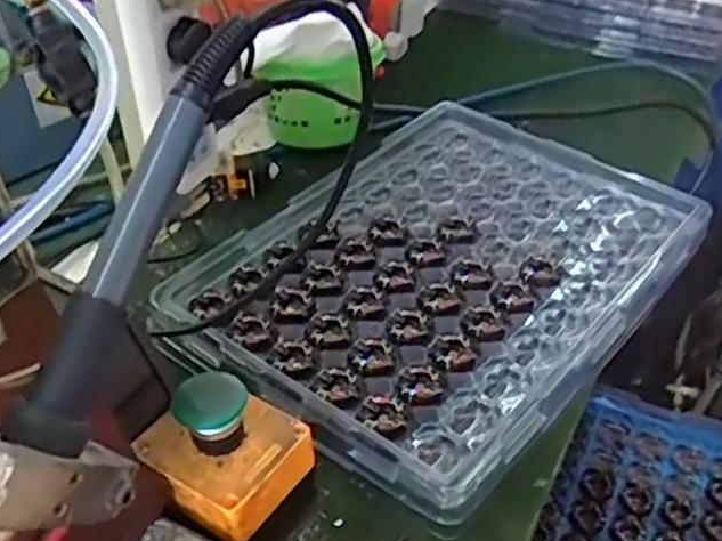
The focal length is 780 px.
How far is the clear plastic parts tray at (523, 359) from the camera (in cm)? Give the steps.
Endpoints: (563, 143), (325, 456)
Physical size ≈ 30.4 cm
Size in the image = √((563 − 325)² + (456 − 143)²) = 393 px
Depth = focal length × physical size / size in the image = 780 × 30.4 / 393 = 60.3 cm
